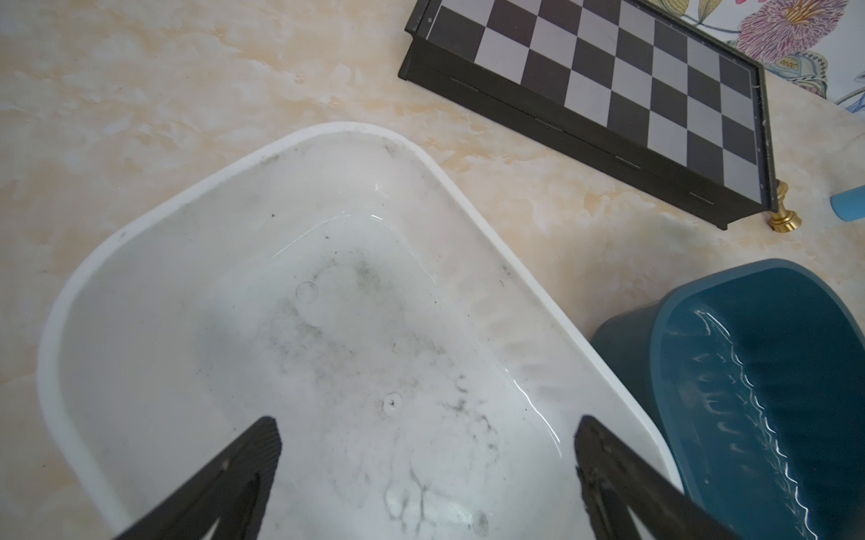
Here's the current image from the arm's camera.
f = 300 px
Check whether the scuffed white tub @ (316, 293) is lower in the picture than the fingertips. no
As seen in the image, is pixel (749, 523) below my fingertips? yes
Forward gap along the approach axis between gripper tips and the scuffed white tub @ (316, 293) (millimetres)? 92 mm
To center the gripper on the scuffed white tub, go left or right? left
